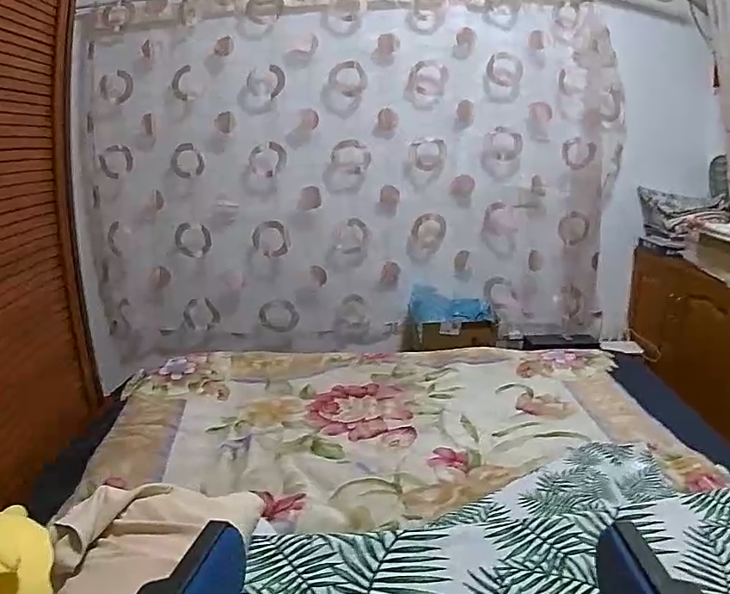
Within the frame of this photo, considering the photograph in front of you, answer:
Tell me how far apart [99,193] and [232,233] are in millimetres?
643

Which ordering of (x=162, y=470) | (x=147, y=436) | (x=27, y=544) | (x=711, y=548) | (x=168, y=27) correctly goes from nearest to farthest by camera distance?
(x=711, y=548) < (x=27, y=544) < (x=162, y=470) < (x=147, y=436) < (x=168, y=27)

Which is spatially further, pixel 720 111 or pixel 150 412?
pixel 720 111

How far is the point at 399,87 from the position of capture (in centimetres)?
202.5

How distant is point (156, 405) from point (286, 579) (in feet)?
3.13

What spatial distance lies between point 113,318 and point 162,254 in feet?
1.21

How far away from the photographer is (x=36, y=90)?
0.96m

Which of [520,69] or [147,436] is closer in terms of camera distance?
[147,436]

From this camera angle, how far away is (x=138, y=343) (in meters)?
2.19

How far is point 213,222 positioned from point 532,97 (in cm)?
139.7

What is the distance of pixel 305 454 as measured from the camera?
101.7 cm

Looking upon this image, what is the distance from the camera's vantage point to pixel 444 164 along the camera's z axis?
2094 mm

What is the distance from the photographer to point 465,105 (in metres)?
2.04

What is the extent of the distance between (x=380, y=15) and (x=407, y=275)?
3.602 ft

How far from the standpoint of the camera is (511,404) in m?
1.21

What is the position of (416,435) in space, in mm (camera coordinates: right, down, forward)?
(107, 290, 1087)

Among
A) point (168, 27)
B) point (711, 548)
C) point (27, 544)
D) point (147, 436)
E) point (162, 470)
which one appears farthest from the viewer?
point (168, 27)

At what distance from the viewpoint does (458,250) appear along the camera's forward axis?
215.3 centimetres

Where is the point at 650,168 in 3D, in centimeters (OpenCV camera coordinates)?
(124.6, -62.5, 209.0)

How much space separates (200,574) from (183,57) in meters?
2.26

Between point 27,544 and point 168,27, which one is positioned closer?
point 27,544

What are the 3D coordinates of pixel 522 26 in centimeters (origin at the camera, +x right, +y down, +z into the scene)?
(61.6, -116.5, 195.9)

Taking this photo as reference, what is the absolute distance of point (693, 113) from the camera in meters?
2.03
